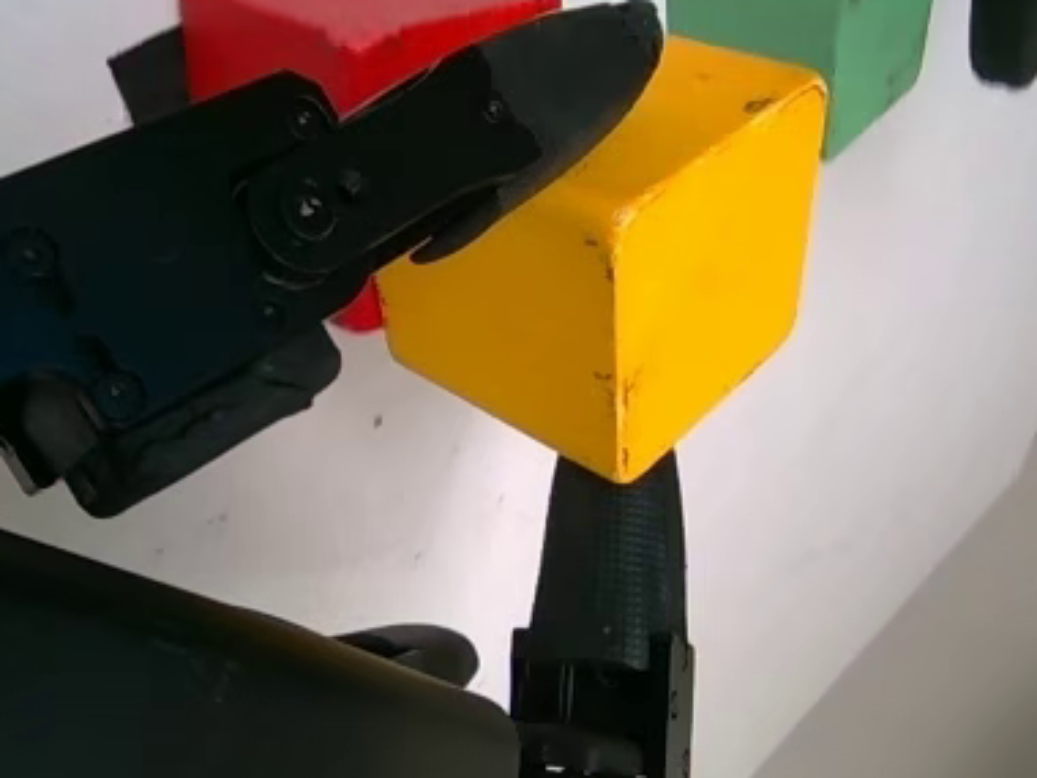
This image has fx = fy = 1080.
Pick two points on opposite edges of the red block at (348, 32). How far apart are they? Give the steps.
True size ≈ 6.2 cm
Endpoints: (186, 54), (557, 4)
Size in the image = √((557 − 186)² + (54 − 4)²) = 374 px
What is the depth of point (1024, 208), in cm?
61.2
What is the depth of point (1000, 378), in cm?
76.9
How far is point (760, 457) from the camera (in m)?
0.482
